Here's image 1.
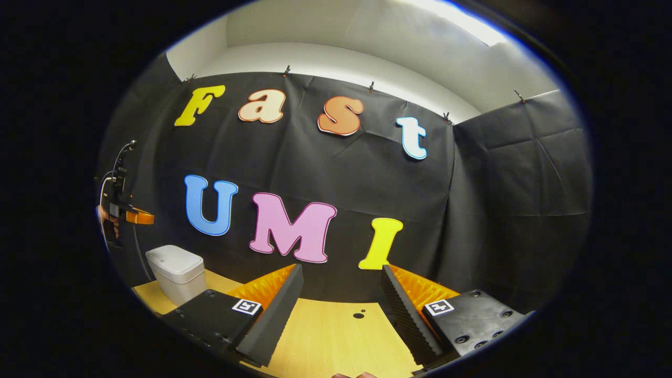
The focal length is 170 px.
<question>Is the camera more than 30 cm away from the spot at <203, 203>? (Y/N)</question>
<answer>Y</answer>
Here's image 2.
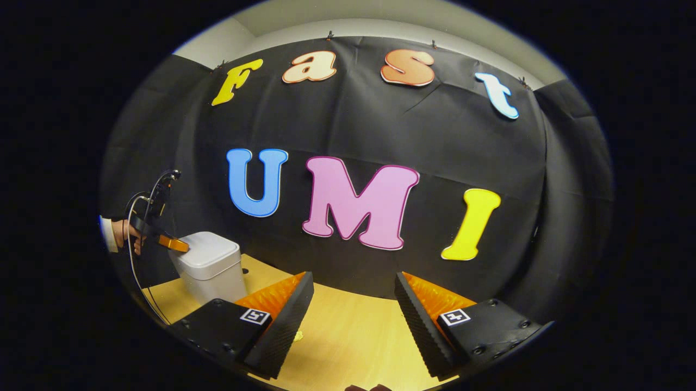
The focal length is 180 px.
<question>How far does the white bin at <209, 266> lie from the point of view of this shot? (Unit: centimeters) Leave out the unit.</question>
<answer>32.0</answer>
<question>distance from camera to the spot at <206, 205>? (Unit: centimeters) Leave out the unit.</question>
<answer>76.8</answer>
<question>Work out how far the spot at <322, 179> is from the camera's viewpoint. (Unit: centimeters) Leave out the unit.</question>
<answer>59.9</answer>
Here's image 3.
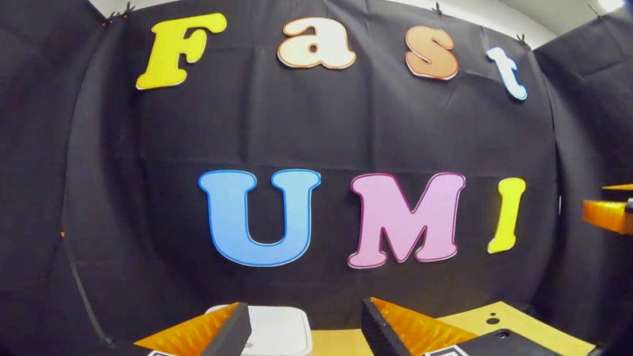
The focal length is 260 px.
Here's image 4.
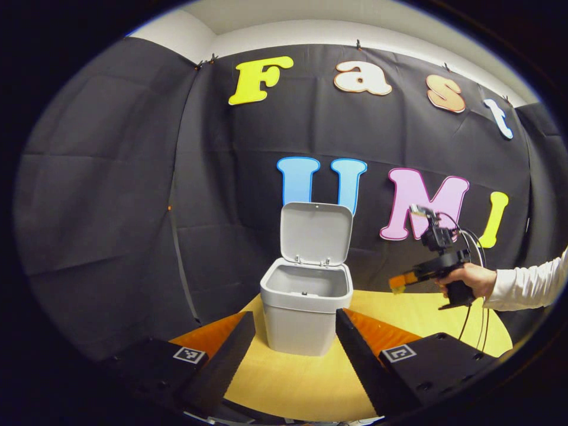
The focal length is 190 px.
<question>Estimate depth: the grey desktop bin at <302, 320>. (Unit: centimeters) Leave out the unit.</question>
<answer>38.1</answer>
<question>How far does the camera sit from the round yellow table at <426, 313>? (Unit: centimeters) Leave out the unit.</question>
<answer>53.1</answer>
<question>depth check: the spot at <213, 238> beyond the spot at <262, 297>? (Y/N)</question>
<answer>Y</answer>
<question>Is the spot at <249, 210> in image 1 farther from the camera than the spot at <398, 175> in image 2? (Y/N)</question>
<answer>Y</answer>
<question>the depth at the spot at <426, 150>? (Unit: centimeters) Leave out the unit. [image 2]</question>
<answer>48.9</answer>
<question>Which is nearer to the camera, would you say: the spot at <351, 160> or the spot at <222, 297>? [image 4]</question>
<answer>spot at <351, 160></answer>
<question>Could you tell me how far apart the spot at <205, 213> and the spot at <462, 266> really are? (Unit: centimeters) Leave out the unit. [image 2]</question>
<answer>131.9</answer>
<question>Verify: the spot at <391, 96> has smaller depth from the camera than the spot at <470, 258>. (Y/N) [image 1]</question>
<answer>N</answer>
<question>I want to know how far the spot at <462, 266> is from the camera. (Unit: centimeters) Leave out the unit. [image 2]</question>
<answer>51.9</answer>
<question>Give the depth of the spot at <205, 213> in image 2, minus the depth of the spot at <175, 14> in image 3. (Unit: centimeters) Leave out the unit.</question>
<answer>12.1</answer>
